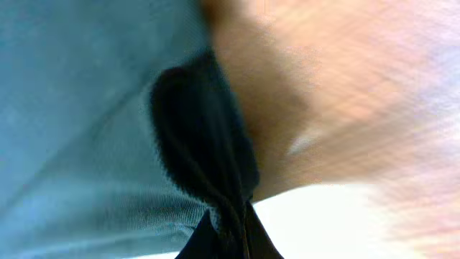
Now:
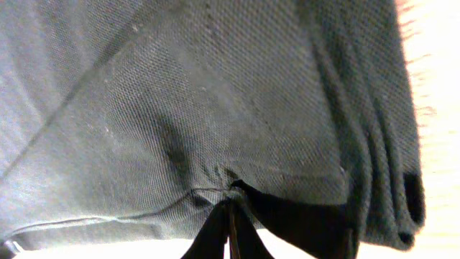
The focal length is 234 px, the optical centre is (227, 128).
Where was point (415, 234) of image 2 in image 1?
out of view
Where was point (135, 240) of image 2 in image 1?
out of view
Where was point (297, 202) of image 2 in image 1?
moved
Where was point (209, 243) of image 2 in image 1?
on the gripper
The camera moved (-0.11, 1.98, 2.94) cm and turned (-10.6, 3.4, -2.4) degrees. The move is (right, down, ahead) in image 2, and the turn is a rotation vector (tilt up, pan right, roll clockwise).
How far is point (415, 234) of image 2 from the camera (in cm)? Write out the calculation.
Same point in image 1: out of view, so can't triangulate
Depth by eye ≈ 7.6 cm
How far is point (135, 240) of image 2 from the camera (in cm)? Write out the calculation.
Same point in image 1: out of view, so can't triangulate
Depth by eye ≈ 16.1 cm
